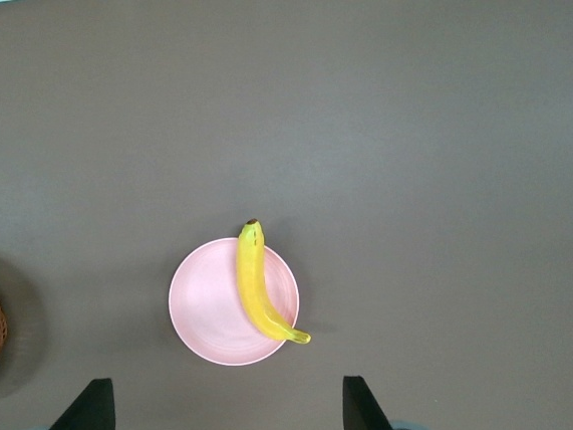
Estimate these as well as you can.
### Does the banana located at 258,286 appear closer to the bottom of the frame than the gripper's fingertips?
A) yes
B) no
B) no

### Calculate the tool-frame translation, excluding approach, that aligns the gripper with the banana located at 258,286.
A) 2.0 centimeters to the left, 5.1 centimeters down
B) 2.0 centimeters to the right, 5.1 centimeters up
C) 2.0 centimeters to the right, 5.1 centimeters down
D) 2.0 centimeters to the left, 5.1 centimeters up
C) 2.0 centimeters to the right, 5.1 centimeters down

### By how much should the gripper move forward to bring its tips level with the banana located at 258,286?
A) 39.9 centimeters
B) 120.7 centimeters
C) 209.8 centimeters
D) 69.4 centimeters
A) 39.9 centimeters

